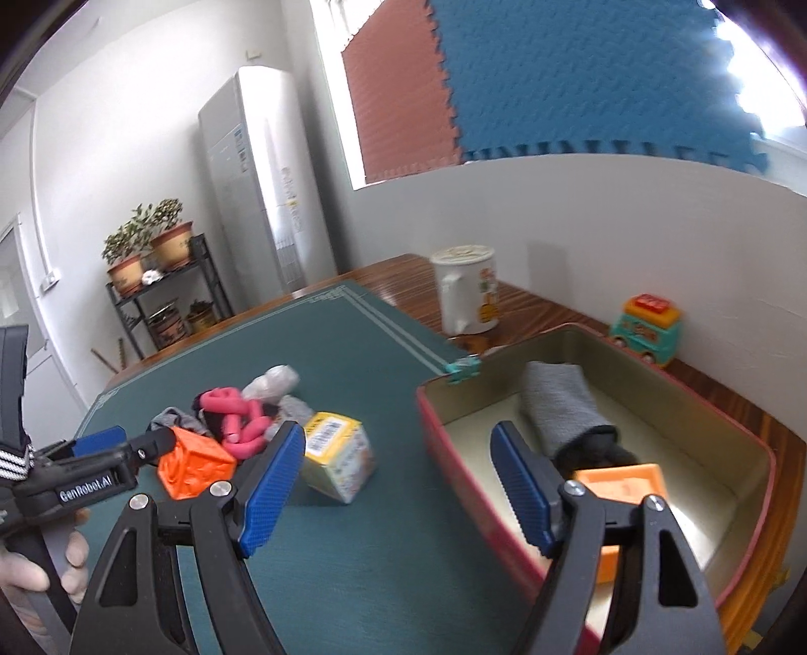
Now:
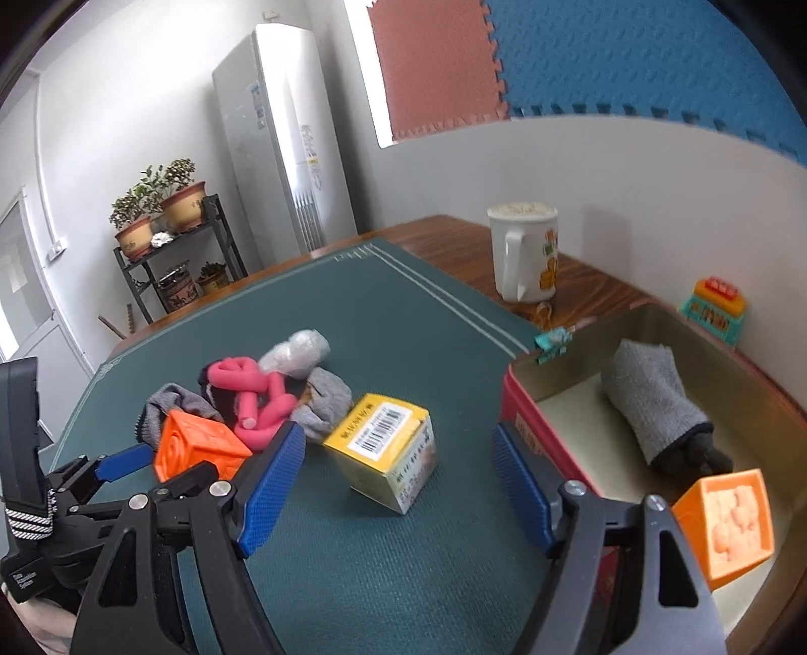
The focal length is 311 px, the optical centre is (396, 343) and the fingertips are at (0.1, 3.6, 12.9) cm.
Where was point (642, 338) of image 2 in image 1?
[560, 357]
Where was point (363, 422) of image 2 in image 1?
[313, 431]
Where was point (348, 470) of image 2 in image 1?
[303, 468]
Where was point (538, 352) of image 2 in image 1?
[448, 377]
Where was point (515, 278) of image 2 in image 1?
[454, 314]
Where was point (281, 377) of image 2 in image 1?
[259, 403]
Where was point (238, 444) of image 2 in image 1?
[225, 454]
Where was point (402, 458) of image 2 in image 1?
[339, 456]
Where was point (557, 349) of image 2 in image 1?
[468, 373]
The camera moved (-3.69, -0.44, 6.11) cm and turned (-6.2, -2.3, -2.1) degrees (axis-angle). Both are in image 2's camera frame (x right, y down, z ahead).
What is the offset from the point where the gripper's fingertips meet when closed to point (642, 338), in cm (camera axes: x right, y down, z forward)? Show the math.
Same point in image 1: (560, 357)
Lens distortion: too large to triangulate
Estimated depth ≈ 21.0 cm
Right of the camera ≈ 21.6 cm
Down from the camera ≈ -0.5 cm
From the fingertips = (right, down, depth) - fingertips = (21.6, -0.5, 21.0) - (0.1, 3.6, 12.9) = (21.5, -4.1, 8.1) cm
Would closing now pinch that exact spot? no
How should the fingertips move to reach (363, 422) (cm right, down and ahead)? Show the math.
Same point in image 1: (313, 431)
Lens distortion: too large to triangulate
Estimated depth ≈ 16.7 cm
Right of the camera ≈ -1.9 cm
Down from the camera ≈ 4.4 cm
From the fingertips = (right, down, depth) - fingertips = (-1.9, 4.4, 16.7) - (0.1, 3.6, 12.9) = (-2.0, 0.8, 3.8) cm
Would closing now pinch that exact spot? no
